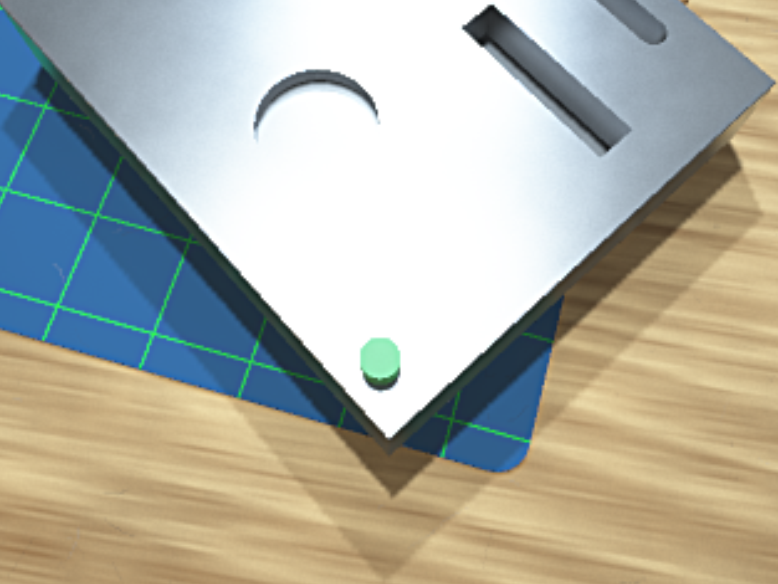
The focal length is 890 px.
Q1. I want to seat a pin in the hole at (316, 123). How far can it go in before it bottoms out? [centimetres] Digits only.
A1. 0.7

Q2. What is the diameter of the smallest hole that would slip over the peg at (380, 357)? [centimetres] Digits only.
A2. 1.3

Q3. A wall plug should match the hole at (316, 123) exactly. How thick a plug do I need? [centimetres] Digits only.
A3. 4.3

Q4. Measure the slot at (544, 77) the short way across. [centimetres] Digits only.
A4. 1.6

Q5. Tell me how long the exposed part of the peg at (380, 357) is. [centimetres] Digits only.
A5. 1.0

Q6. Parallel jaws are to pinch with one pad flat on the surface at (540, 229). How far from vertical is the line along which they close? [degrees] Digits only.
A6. 0

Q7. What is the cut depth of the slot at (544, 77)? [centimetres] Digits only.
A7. 2.0

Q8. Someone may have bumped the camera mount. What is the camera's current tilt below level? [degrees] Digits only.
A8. 73

